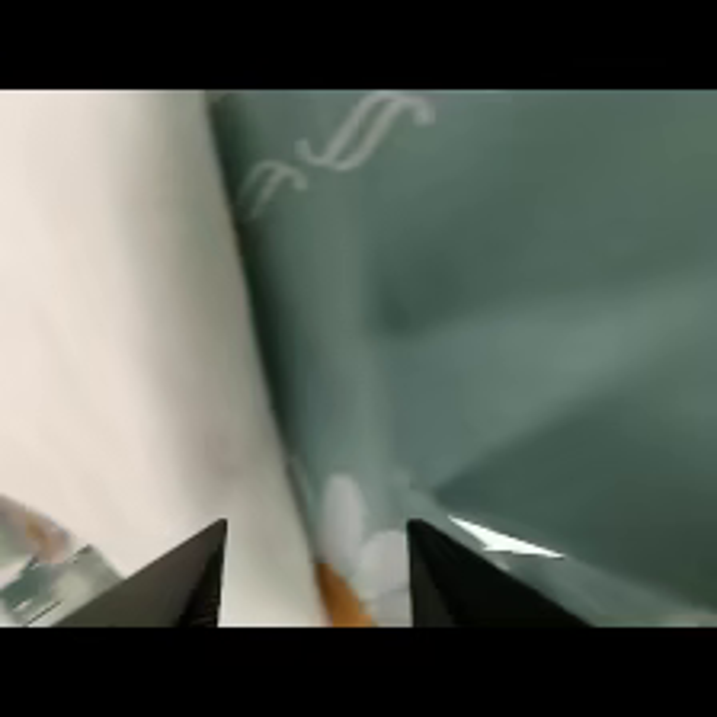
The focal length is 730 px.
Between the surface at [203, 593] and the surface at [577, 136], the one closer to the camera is the surface at [577, 136].
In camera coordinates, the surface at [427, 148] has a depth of 121 millimetres.
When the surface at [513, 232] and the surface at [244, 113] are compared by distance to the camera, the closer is the surface at [513, 232].
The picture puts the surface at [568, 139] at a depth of 103 millimetres.
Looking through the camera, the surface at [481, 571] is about 157 millimetres away.
